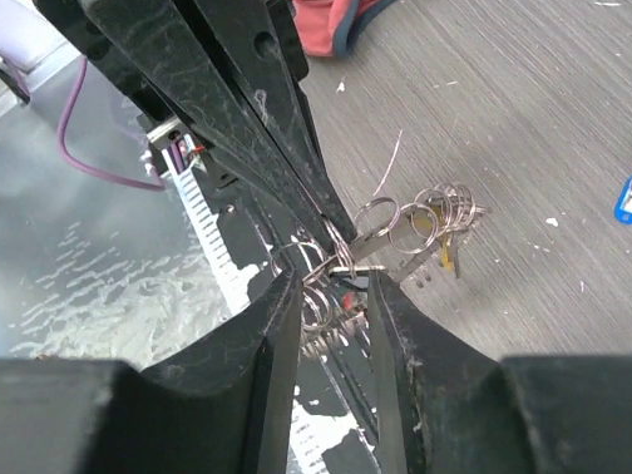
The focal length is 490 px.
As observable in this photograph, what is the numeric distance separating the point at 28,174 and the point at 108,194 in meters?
0.163

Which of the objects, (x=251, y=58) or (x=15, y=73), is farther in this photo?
(x=15, y=73)

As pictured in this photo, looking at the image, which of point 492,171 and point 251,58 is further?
point 492,171

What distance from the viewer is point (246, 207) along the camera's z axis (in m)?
0.574

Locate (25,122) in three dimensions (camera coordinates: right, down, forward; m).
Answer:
(-0.440, -0.175, 0.760)

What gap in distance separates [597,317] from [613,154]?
0.505 feet

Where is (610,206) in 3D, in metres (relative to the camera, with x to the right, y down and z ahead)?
(0.270, -0.028, 0.436)

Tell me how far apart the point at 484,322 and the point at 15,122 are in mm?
739

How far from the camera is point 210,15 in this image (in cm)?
14.9

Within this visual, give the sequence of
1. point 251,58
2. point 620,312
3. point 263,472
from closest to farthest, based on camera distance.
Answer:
1. point 263,472
2. point 251,58
3. point 620,312

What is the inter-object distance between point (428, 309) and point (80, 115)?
0.565 m

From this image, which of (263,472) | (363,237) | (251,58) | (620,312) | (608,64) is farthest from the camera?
(608,64)

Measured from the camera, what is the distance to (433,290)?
477 millimetres

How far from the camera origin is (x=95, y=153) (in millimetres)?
688

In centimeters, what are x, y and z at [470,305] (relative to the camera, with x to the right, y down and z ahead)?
(14.7, 6.5, 46.0)

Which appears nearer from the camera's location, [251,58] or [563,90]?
[251,58]

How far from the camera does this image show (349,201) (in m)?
0.533

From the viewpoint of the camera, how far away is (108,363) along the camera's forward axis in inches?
1.44

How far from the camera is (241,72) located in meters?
0.161

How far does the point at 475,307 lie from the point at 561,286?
78 mm

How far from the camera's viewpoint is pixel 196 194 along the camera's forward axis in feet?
1.987

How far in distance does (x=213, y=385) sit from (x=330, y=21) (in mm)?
559

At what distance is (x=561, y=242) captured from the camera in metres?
0.444
